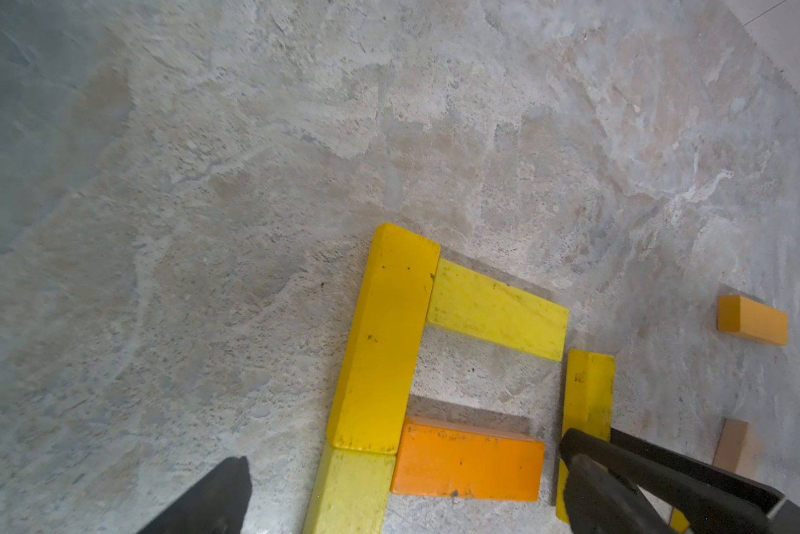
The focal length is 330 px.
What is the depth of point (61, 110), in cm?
10.9
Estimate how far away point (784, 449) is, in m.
0.317
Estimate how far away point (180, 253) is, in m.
0.121
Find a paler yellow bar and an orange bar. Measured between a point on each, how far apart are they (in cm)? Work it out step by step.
Paler yellow bar: pixel (498, 309), depth ≈ 16.5 cm
Orange bar: pixel (467, 464), depth ≈ 15.3 cm
Gap in the image plane ≈ 6.8 cm
Depth gap = 16.5 - 15.3 = 1.2 cm
Straight-line distance = √(gap in the image plane² + depth gap²) = √(6.8² + 1.2²) = 6.9 cm
